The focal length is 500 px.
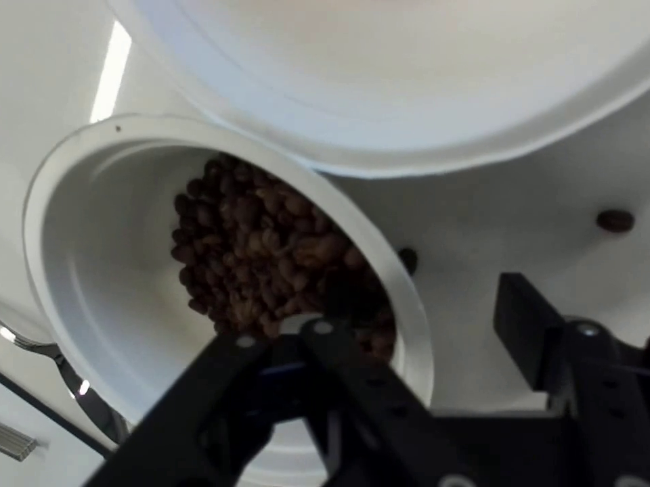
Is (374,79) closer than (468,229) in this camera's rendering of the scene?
Yes

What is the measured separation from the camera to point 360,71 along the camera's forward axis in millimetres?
143

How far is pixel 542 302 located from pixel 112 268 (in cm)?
16.8

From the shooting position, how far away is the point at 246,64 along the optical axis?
0.14m

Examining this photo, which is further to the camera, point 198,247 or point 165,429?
point 198,247

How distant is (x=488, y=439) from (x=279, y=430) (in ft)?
0.48

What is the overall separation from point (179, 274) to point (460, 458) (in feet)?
0.61

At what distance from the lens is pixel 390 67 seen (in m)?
0.14

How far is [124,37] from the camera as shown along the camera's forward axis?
19.4 centimetres

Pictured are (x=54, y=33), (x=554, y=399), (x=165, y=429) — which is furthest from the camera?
(x=54, y=33)

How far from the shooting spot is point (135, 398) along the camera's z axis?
0.22 m

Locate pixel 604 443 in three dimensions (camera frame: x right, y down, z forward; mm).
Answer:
(44, 31, 77)

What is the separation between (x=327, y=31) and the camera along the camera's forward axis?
0.497 feet

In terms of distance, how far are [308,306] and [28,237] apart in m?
0.10

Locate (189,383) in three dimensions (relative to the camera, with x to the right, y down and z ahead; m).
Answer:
(-0.028, 0.029, 0.101)

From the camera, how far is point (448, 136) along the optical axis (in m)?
0.12

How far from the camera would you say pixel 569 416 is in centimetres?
9.3

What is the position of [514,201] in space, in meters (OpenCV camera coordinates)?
(0.066, -0.015, 0.173)

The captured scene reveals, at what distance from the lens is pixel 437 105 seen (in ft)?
0.42

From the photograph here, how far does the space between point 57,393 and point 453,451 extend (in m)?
0.35

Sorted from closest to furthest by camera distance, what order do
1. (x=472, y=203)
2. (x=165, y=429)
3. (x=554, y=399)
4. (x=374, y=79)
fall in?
(x=165, y=429) < (x=554, y=399) < (x=374, y=79) < (x=472, y=203)

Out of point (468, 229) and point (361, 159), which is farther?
point (468, 229)

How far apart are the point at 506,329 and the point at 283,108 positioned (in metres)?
0.10
